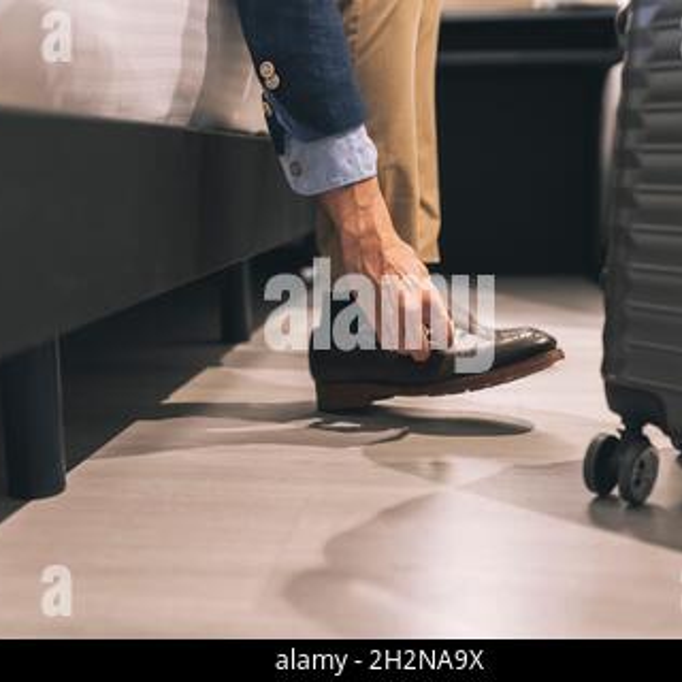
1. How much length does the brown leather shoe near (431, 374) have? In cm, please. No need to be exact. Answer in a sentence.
The maximum extent of the brown leather shoe near (431, 374) is roughly 28 centimetres.
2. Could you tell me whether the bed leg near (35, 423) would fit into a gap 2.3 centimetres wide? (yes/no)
No
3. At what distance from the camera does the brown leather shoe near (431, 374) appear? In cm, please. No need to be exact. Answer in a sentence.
Along the camera's viewing axis, the brown leather shoe near (431, 374) is 188 centimetres out.
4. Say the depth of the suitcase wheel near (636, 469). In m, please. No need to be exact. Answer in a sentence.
From the viewpoint of this photo, the suitcase wheel near (636, 469) is 1.56 metres away.
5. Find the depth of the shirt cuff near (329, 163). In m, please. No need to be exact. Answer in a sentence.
In this image, the depth of the shirt cuff near (329, 163) is roughly 1.74 metres.
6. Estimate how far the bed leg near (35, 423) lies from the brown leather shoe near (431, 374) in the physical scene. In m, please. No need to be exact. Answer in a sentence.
The 3D distance between the brown leather shoe near (431, 374) and the bed leg near (35, 423) comes to 0.48 metres.
